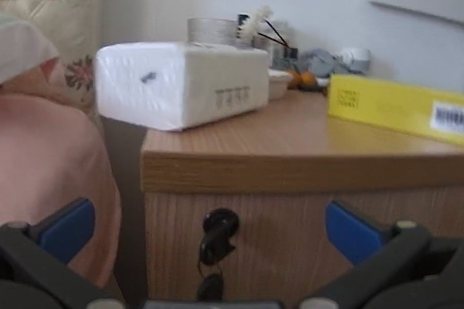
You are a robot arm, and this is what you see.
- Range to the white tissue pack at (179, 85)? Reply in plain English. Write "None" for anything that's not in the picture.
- Close to 0.233m.
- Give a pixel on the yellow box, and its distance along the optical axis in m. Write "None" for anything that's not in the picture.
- (408, 111), 0.279m
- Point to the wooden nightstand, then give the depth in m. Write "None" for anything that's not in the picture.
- (345, 154), 0.214m
